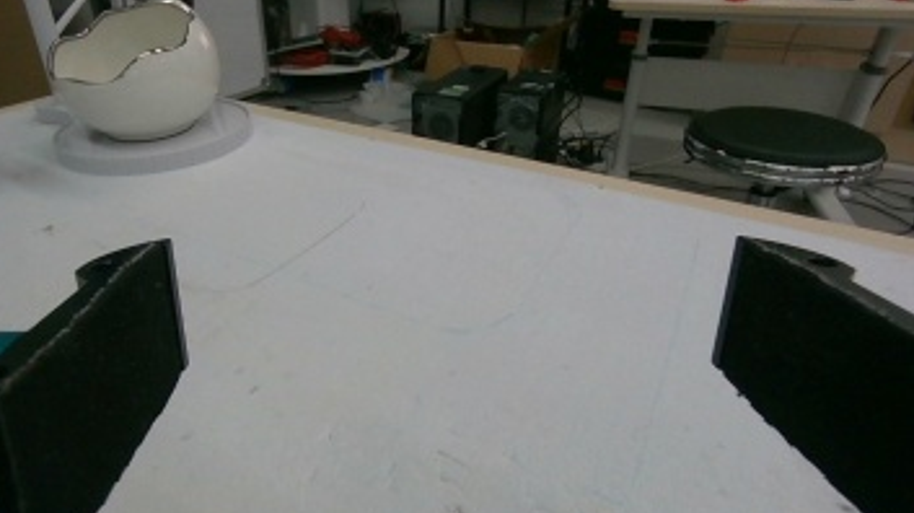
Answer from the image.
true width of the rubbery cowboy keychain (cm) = rubbery cowboy keychain not visible
